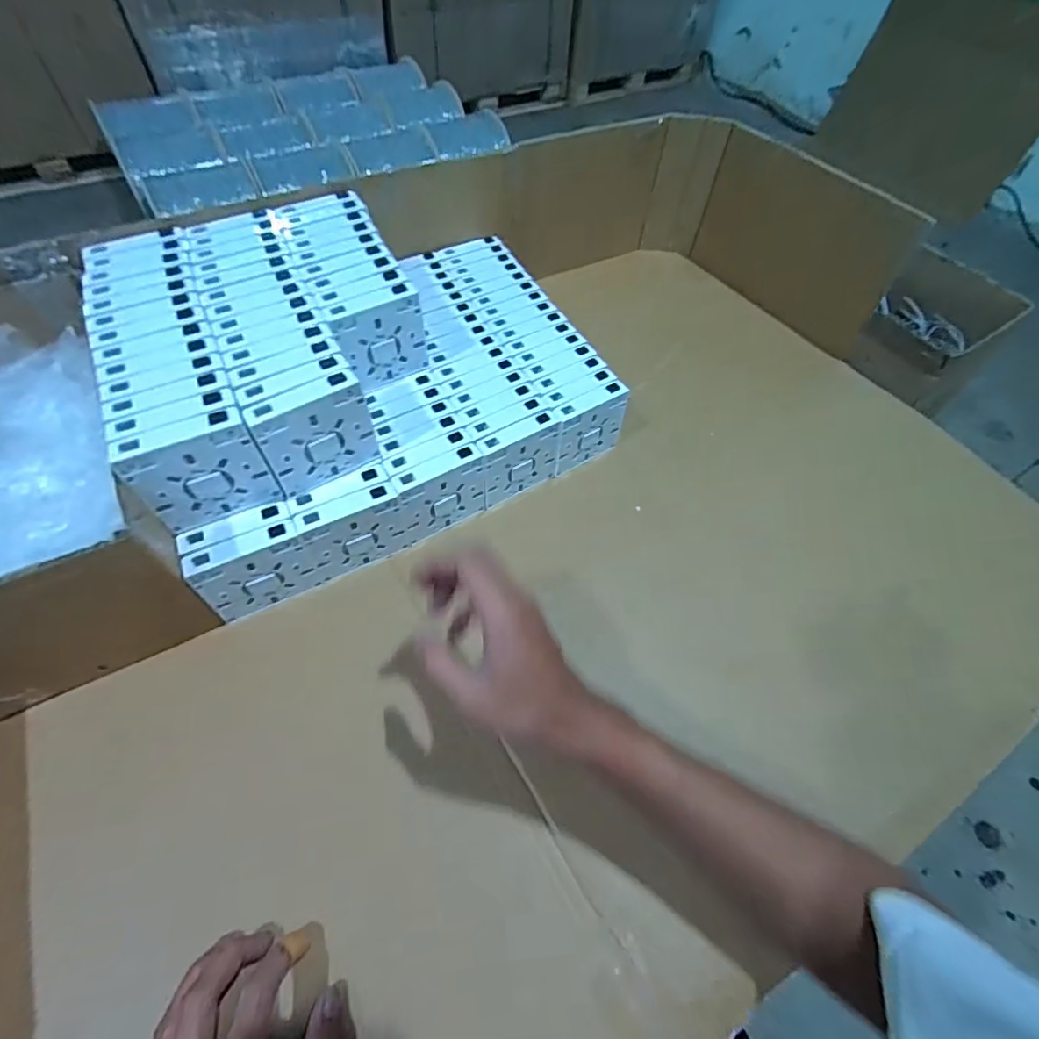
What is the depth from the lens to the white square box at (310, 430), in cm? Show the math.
Edge pixels: (285, 370), (337, 476)
Physical size across the line of sight ≈ 9.6 cm
Size in pixels = √((337 - 285)² + (476 - 370)²) = 118 px
Focal length ≈ 520 px
Distance = focal length · physical size / size in pixels = 520 · 9.6 / 118 = 42.3 cm
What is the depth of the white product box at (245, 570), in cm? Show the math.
Edge pixels: (189, 585), (327, 532)
Physical size across the line of sight ≈ 12.7 cm
Size in pixels = √((327 - 189)² + (585 - 532)²) = 148 px
Distance = focal length · physical size / size in pixels = 520 · 12.7 / 148 = 44.6 cm
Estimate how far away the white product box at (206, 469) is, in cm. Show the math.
Edge pixels: (116, 477), (250, 433)
Physical size across the line of sight ≈ 10.7 cm
Size in pixels = √((250 - 116)² + (477 - 433)²) = 141 px
Distance = focal length · physical size / size in pixels = 520 · 10.7 / 141 = 39.5 cm
